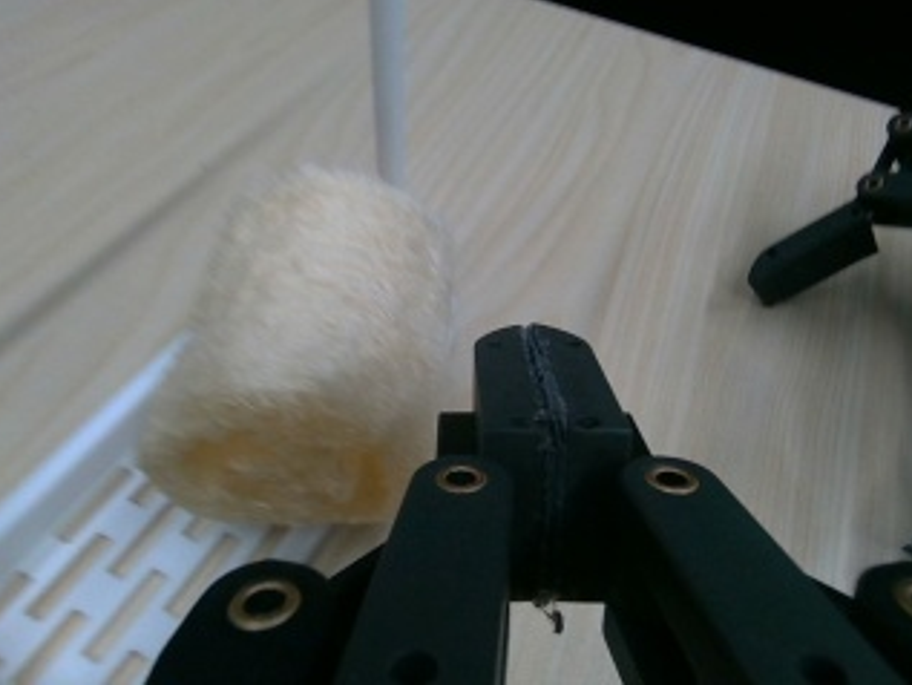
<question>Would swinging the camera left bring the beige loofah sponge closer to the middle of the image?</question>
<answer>Yes</answer>
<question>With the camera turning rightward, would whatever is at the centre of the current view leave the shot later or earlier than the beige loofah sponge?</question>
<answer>Later</answer>
